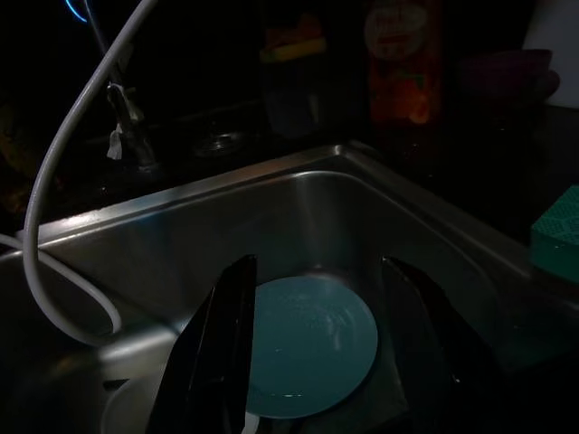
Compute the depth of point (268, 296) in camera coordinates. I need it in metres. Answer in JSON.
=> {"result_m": 0.52}
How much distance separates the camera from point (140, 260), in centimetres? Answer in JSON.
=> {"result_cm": 47}
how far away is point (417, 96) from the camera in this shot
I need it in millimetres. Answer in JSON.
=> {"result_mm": 440}
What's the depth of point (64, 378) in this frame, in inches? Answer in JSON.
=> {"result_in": 18}
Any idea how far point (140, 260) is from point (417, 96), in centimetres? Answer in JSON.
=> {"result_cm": 40}
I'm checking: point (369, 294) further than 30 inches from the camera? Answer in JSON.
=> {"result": false}
